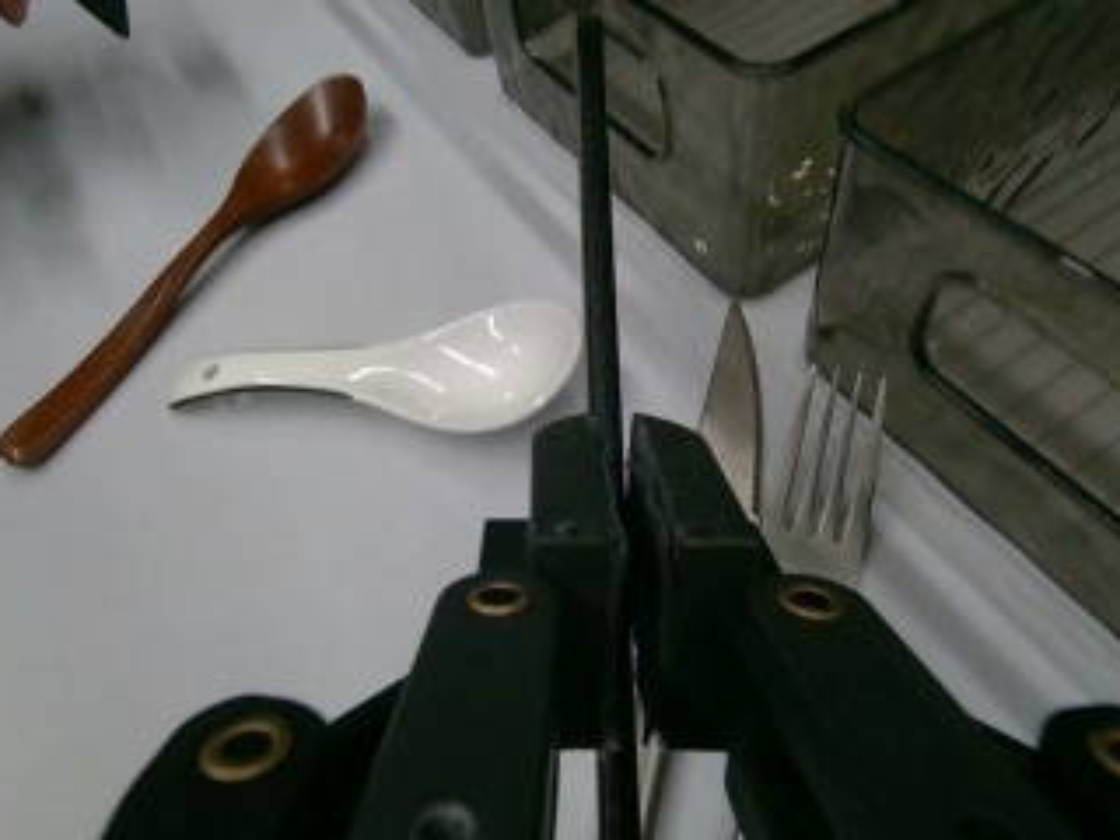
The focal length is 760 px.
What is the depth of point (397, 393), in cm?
21.5
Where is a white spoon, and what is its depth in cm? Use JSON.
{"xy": [467, 376], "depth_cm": 21.3}
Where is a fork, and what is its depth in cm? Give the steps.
Pixel: (817, 530)
Opposite edges: (783, 469), (873, 484)
Apparent size = √((873 - 783)² + (484 - 469)²) = 91 px
Physical size ≈ 2.1 cm
Depth = focal length × physical size / apparent size = 760 × 2.1 / 91 = 17.5 cm
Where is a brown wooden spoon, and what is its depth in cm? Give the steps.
Pixel: (302, 155)
Opposite edges: (0, 454), (363, 91)
Apparent size = √((363 - 0)² + (454 - 91)²) = 513 px
Physical size ≈ 17.8 cm
Depth = focal length × physical size / apparent size = 760 × 17.8 / 513 = 26.4 cm
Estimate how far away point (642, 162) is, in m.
0.23
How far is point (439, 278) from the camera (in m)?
0.25
